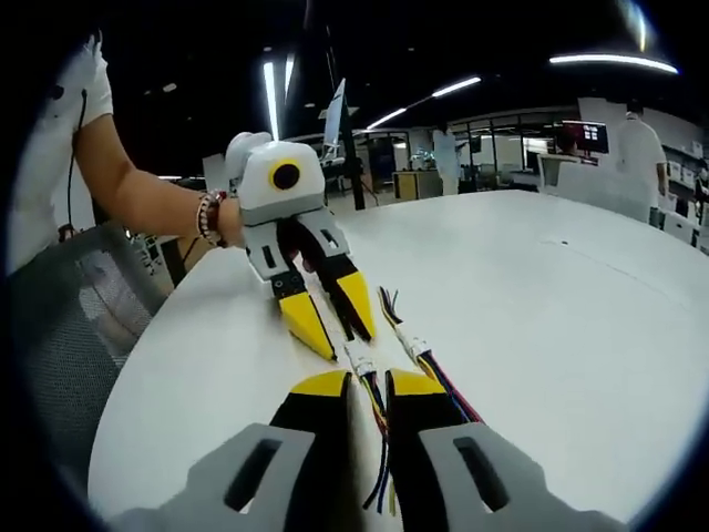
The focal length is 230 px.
Question: Depth-wise, how much farther is pixel (203, 159) than pixel (535, 159)? (Unit: centimeters) Leave out the unit.
Answer: 152.3

Question: how about pixel (377, 444), is it farther than 4 cm from the camera
Answer: Yes.

Question: Figure out whether pixel (277, 388) or pixel (236, 416) is nearer the camera.
Answer: pixel (236, 416)

Question: Quick one: depth of pixel (302, 203)? (Unit: centimeters) Leave out the unit.
Answer: 19.4

Question: Measure the straight-line distance from pixel (236, 416) to pixel (203, 159). (Unit: centimeters) Leave out the unit.
Answer: 723.2

Question: Estimate the distance from the camera to pixel (517, 177). (Unit: centimeters) Leave out the unit.
Answer: 346.8

Question: What's the as-the-crow-flies distance from pixel (535, 159) to pixel (377, 444)? (Unit: centimeters) Leave out the unit.
Answer: 526.6

